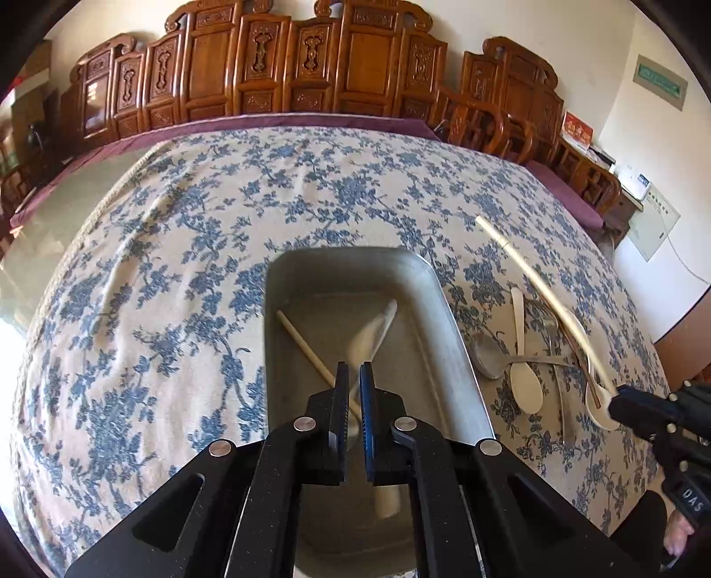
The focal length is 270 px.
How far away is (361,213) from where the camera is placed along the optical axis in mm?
319

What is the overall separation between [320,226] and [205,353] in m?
0.182

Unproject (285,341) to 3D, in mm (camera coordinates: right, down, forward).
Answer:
(-54, 30, 205)

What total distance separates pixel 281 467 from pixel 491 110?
0.955 m

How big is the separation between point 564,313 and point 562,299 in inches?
1.90

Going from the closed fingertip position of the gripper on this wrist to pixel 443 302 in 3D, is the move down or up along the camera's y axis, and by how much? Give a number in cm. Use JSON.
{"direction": "up", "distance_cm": 3.5}

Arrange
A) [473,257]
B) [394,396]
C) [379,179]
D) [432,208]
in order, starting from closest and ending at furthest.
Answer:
[394,396] < [473,257] < [432,208] < [379,179]

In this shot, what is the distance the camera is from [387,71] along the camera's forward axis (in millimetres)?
869

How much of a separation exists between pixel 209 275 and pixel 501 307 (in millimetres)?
298

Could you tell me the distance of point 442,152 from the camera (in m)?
0.525

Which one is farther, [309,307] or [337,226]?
[337,226]

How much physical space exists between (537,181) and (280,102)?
1036mm

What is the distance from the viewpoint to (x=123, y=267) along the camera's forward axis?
220 mm

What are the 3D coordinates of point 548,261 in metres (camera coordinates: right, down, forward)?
(0.293, -0.062, 0.337)

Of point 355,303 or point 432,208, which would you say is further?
point 432,208

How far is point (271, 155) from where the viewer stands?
1.311ft

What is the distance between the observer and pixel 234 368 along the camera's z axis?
0.612 ft

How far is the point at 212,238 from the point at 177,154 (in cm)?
32.1

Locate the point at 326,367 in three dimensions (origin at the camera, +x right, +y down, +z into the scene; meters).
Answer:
(-0.021, 0.048, 0.197)

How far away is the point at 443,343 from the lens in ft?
0.614

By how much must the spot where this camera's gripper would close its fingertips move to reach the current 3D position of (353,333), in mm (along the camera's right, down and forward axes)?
(-1, -10, 87)

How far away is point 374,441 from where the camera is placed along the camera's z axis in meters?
0.074

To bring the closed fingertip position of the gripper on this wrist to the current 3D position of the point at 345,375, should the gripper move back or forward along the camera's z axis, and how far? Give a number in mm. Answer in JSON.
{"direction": "back", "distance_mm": 19}

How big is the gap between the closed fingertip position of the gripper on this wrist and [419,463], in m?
0.071

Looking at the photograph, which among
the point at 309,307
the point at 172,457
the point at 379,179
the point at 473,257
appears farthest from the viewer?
the point at 379,179

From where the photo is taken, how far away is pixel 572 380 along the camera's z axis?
0.218 meters

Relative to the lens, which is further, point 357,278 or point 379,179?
point 379,179
